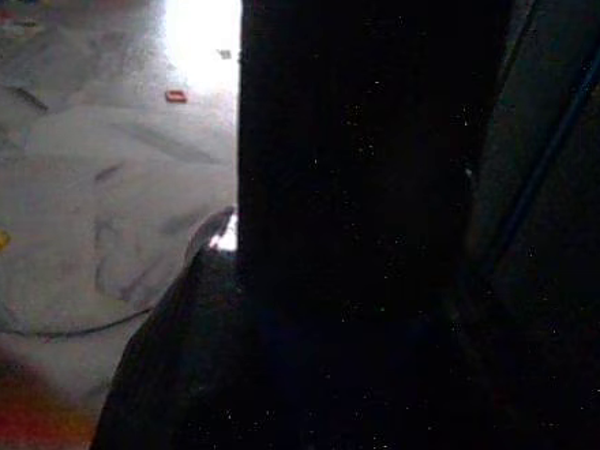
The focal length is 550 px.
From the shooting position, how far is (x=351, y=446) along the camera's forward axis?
0.226 feet

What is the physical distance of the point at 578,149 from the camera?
53.9 cm

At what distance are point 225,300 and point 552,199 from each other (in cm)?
57.0

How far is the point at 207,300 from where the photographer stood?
6.4 cm

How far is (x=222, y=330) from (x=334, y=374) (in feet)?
0.047

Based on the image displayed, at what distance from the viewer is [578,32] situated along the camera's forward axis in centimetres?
50.0

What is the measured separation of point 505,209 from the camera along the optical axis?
1.984 feet

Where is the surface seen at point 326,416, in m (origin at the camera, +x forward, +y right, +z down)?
(0.068, 0.003, 0.023)

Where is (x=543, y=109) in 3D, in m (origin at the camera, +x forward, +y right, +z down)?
(0.543, 0.233, -0.111)

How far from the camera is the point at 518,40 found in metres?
0.520

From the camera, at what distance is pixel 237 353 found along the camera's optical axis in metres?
0.061

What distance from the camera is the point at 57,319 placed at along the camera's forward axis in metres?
1.051

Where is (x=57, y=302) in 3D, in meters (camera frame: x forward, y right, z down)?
(1.083, -0.486, 0.155)

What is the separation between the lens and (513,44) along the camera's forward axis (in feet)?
1.715
